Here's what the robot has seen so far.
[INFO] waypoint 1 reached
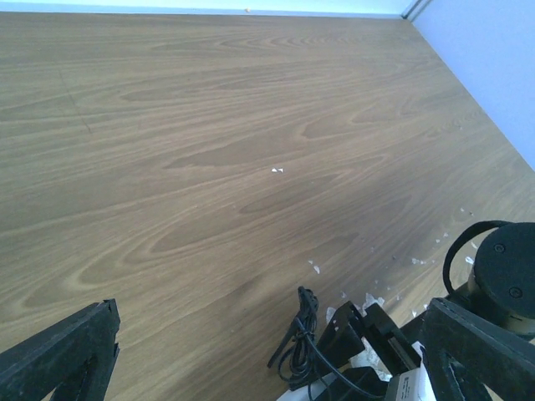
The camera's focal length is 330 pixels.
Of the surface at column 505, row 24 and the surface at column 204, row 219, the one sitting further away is the surface at column 505, row 24.
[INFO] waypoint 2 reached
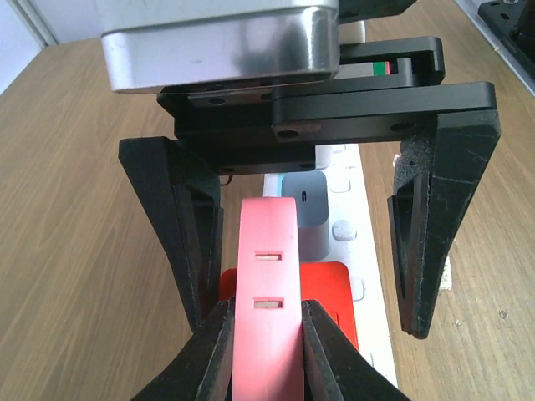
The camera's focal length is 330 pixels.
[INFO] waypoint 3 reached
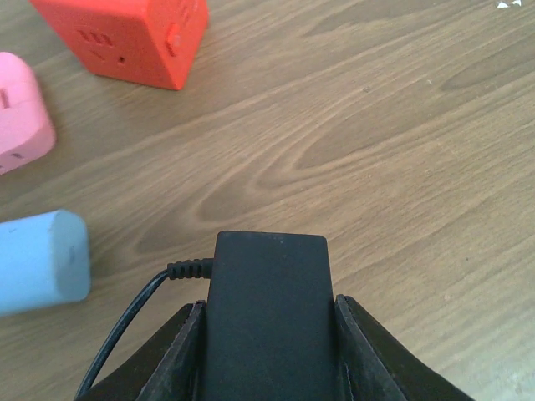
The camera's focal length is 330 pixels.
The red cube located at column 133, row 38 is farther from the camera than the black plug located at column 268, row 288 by 65 mm.
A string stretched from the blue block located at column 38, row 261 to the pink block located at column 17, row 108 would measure 92 mm.
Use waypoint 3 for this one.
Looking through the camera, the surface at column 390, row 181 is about 174 mm away.
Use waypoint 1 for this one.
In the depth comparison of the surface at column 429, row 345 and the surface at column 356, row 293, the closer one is the surface at column 429, row 345.
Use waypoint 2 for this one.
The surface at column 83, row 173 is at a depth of 361 mm.
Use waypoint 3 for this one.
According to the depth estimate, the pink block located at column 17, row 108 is 176 mm from the camera.
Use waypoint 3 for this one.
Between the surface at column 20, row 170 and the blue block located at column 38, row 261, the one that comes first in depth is the blue block located at column 38, row 261.
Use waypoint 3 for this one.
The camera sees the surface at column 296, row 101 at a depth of 189 mm.
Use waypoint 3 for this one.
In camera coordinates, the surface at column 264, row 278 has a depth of 91 mm.
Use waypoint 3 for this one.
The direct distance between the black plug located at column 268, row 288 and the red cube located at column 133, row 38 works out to 136 mm.
